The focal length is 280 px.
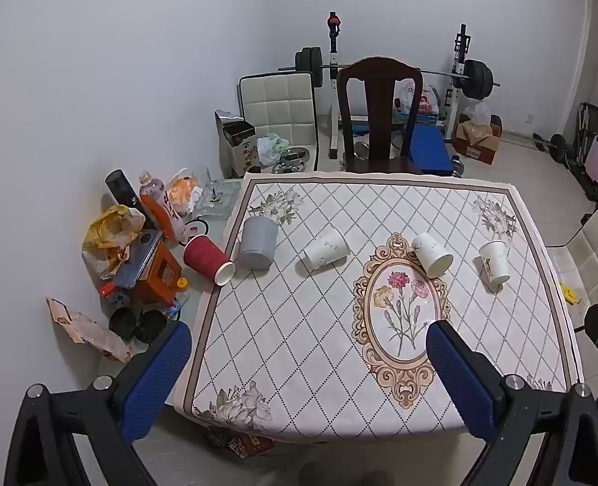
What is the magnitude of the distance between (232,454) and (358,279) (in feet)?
2.017

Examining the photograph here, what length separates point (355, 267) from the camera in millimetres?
640

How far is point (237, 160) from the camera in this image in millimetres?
1256

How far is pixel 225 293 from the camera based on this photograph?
2.077 feet

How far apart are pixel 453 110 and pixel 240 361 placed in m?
2.394

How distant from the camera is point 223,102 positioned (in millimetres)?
1221

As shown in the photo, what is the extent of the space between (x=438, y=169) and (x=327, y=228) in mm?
1311

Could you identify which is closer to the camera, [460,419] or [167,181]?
[460,419]

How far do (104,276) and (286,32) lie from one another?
2227 millimetres

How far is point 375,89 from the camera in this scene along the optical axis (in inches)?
46.16

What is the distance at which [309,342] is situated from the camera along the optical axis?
54.2cm

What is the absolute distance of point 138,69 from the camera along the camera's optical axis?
62.2cm

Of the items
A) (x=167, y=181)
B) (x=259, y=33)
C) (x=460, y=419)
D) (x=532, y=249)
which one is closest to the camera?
(x=460, y=419)

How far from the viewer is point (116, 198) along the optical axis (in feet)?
1.942

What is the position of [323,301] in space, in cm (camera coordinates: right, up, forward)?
(5.1, -12.4, 59.6)

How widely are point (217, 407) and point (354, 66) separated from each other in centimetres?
135.9

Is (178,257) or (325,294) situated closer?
(325,294)

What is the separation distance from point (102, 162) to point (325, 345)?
688 millimetres

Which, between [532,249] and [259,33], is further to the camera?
[259,33]

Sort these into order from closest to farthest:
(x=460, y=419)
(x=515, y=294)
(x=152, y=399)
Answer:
(x=152, y=399)
(x=460, y=419)
(x=515, y=294)

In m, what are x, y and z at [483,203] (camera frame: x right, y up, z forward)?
(0.556, 0.119, 0.722)

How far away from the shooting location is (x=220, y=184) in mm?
863

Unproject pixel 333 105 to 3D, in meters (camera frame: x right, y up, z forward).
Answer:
(0.301, 1.226, 2.311)
